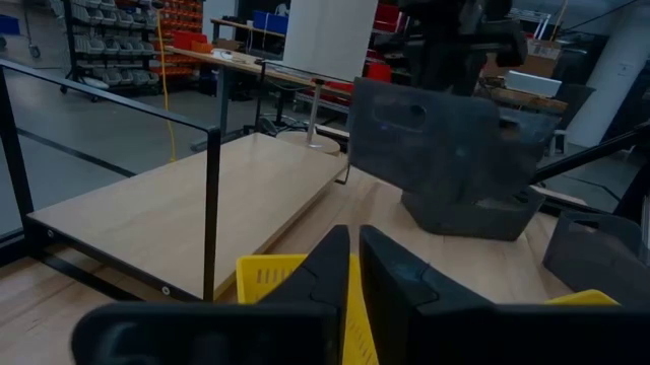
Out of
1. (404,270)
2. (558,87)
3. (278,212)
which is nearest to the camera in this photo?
(404,270)

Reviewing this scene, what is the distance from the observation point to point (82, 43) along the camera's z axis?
10.457ft

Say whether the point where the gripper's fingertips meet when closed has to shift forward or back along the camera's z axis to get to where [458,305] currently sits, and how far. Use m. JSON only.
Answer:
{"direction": "back", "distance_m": 0.051}

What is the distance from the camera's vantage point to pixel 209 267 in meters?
0.248

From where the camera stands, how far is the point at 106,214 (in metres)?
0.327

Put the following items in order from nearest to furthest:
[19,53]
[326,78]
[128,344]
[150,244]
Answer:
1. [128,344]
2. [150,244]
3. [326,78]
4. [19,53]

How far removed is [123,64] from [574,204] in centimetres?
412.3

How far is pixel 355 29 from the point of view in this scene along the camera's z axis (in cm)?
61.2

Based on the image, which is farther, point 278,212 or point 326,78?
point 326,78

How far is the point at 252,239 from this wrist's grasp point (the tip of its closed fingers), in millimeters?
252

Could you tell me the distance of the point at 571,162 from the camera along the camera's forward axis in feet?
2.225

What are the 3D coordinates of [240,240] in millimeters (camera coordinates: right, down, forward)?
(-89, 57, 335)

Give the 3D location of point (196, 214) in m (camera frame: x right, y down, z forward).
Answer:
(-0.145, 0.032, 0.363)

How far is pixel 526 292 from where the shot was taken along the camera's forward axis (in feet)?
1.398

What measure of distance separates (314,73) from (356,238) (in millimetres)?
350

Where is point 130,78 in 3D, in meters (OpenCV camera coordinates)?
(-2.125, -1.153, 3.514)

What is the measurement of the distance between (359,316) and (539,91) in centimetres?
203.9

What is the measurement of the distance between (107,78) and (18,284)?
3.874 m

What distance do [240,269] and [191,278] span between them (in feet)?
0.134

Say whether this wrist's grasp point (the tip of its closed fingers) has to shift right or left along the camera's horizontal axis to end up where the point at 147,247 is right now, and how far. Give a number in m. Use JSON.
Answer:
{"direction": "left", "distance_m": 0.173}

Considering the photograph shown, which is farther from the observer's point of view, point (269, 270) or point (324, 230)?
point (324, 230)

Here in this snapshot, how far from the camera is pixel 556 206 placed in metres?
0.690

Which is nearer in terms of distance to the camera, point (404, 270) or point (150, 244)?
point (404, 270)

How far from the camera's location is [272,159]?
0.561 meters

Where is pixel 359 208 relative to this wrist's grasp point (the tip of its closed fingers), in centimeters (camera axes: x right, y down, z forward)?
(4.3, 2.0, 44.8)

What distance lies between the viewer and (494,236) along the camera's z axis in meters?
0.538
